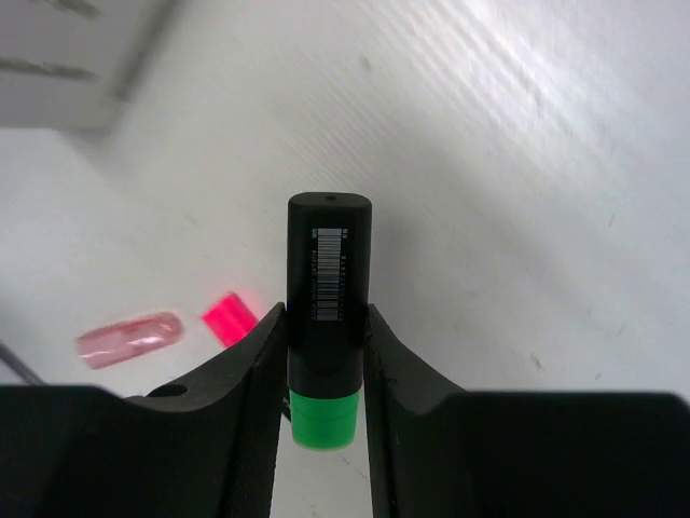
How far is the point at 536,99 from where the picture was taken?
191mm

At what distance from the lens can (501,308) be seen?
0.225 meters

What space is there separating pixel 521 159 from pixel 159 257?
22.0cm

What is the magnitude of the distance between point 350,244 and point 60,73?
0.165 m

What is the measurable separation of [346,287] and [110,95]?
186 millimetres

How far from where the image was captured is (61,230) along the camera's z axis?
28.3 centimetres

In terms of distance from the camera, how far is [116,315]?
295 millimetres

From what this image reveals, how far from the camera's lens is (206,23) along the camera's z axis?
217 millimetres

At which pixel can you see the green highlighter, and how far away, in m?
[329,291], 0.128 m

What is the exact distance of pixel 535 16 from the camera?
0.596 feet

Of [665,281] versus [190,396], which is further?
[665,281]

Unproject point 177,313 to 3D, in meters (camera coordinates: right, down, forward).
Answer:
(-0.112, 0.032, 0.280)

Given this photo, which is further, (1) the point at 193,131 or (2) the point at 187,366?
(2) the point at 187,366

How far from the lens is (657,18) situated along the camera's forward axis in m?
0.172

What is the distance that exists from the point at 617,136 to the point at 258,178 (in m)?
0.178

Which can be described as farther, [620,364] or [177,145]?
[177,145]

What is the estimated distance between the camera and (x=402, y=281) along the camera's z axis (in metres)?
0.234

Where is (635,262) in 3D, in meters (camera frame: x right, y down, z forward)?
(0.140, -0.001, 0.201)
